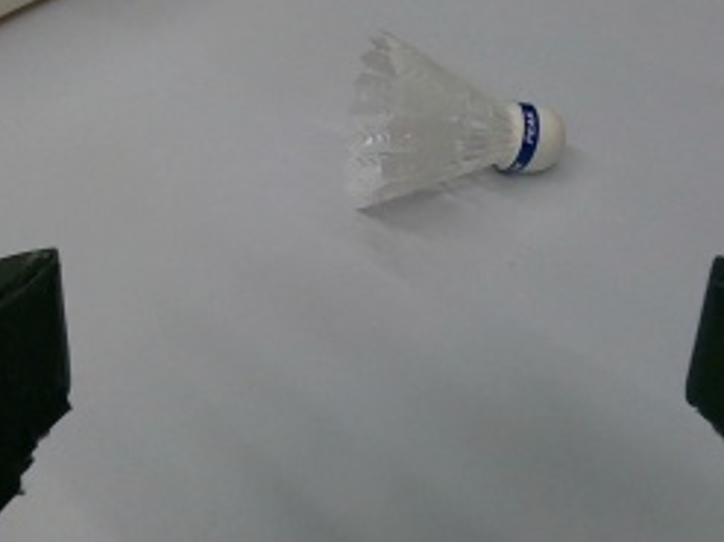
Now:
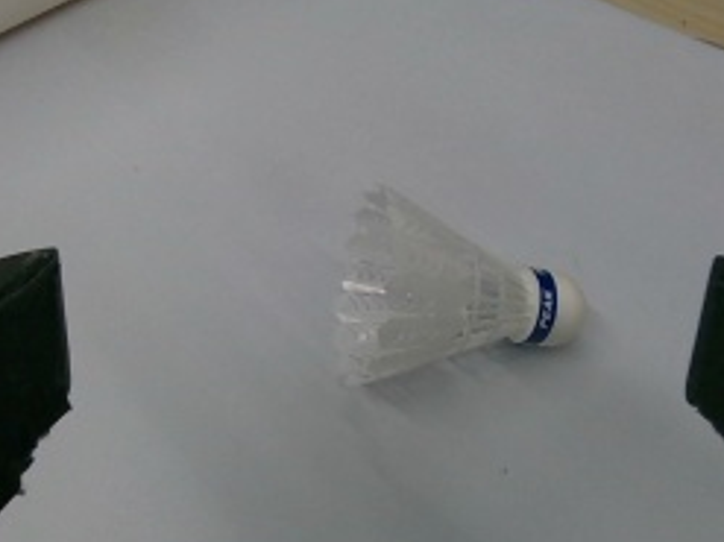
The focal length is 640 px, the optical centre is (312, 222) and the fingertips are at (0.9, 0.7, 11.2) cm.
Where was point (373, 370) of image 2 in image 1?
[377, 195]
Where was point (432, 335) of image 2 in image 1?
[429, 164]
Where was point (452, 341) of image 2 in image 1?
[447, 168]
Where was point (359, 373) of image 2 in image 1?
[365, 196]
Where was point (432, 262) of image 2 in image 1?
[425, 98]
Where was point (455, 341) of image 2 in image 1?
[449, 168]
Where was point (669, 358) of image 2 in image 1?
[652, 178]
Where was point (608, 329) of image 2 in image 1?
[590, 159]
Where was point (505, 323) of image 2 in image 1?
[493, 153]
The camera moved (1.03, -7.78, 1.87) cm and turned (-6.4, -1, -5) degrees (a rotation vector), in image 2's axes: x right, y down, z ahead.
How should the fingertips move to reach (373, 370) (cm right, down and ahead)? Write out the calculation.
Same point in image 1: (377, 195)
Lens distortion: small
Without the rotation = (377, 195) rotated by (6.4, 1, 5) degrees = (394, 129)
Disparity in y = 129 − 370 = -241 px
Pixels from centre = 129 − 222 = -93 px
Depth = (focal length × move down − pixels from centre × move ahead) / disparity = (640 × (-7.78) − (-93) × 1.87) / (-241) = (-4979.2 − (-173.91)) / (-241) = -4805.29 / (-241) = 19.9 cm
Right of the camera = (x − centre x) × depth / focal length = (373 − 312) × 19.9 / 640 = 1.9 cm
Down from the camera = (y − centre y) × depth / focal length = (370 − 222) × 19.9 / 640 = 4.6 cm
Offset = (right, down, depth) − fingertips = (1.9, 4.6, 19.9) − (0.9, 0.7, 11.2) = (1.0, 3.9, 8.7) cm
Would closing now pinch that exact spot? no
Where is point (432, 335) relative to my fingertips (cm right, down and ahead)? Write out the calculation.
Same point in image 1: (429, 164)
Lens distortion: small
Without the rotation = (429, 164) rotated by (6.4, 1, 5) degrees = (450, 102)
Disparity in y = 102 − 335 = -233 px
Pixels from centre = 102 − 222 = -120 px
Depth = (focal length × move down − pixels from centre × move ahead) / disparity = (640 × (-7.78) − (-120) × 1.87) / (-233) = (-4979.2 − (-224.4)) / (-233) = -4754.8 / (-233) = 20.4 cm
Right of the camera = (x − centre x) × depth / focal length = (432 − 312) × 20.4 / 640 = 3.8 cm
Down from the camera = (y − centre y) × depth / focal length = (335 − 222) × 20.4 / 640 = 3.6 cm
Offset = (right, down, depth) − fingertips = (3.8, 3.6, 20.4) − (0.9, 0.7, 11.2) = (2.9, 2.9, 9.2) cm
Would closing now pinch that exact spot? no
